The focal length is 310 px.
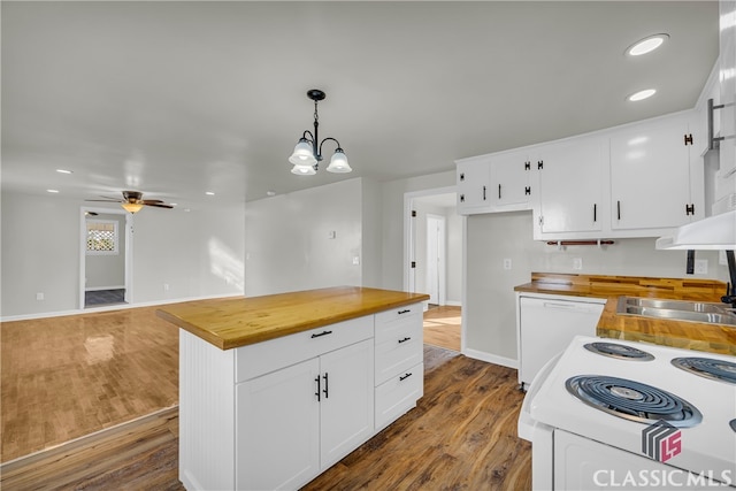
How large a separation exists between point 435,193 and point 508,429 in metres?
2.81

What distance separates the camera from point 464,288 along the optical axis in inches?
146

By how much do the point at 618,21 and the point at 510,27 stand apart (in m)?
0.47

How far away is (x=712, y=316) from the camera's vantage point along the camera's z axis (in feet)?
5.64

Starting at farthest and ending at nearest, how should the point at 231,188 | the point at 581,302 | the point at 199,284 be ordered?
the point at 199,284, the point at 231,188, the point at 581,302

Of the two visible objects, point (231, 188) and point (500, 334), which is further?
point (231, 188)

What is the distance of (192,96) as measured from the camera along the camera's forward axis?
6.86 feet

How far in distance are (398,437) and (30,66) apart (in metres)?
3.14

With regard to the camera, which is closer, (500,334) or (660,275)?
(660,275)

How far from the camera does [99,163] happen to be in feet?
11.9

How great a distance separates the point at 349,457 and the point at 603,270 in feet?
8.72

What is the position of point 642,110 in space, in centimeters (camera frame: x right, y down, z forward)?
(202, -99, 228)

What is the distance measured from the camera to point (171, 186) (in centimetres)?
502

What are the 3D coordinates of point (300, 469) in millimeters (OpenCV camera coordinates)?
(-342, 1141, 1573)

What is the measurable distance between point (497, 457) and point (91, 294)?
9954 millimetres

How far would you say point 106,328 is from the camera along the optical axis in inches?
196

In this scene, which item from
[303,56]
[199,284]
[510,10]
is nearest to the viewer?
[510,10]

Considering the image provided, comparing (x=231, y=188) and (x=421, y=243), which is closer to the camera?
(x=231, y=188)

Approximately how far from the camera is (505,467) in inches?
71.3

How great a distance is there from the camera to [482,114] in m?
2.36

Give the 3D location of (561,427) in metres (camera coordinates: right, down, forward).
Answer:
(0.48, 0.45, 0.76)

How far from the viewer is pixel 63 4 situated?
1.31m

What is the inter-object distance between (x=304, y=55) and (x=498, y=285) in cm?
296
